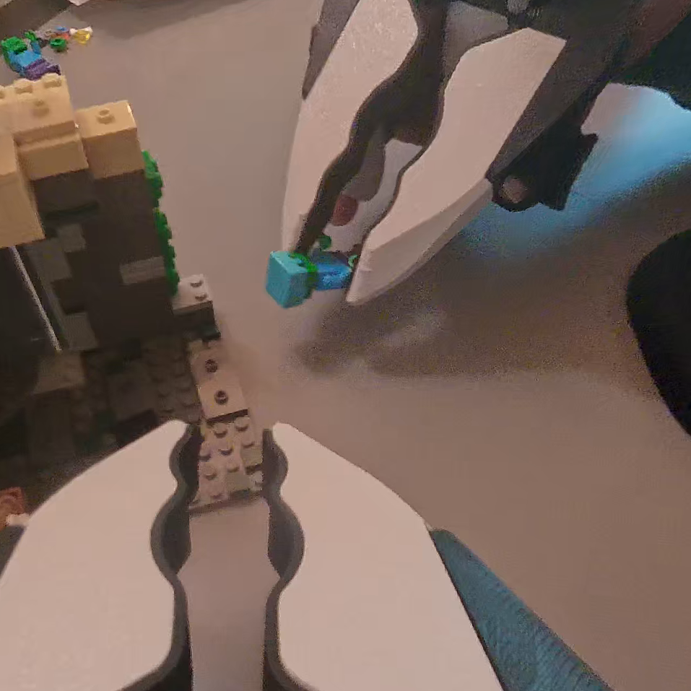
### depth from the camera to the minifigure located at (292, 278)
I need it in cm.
21.6 cm.

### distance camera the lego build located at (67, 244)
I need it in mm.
191 mm.

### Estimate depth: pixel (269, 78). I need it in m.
0.388 m.

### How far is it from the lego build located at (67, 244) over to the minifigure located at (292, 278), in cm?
7.8 cm.

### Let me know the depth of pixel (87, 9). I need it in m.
0.440 m.

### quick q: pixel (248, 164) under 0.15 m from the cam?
No.

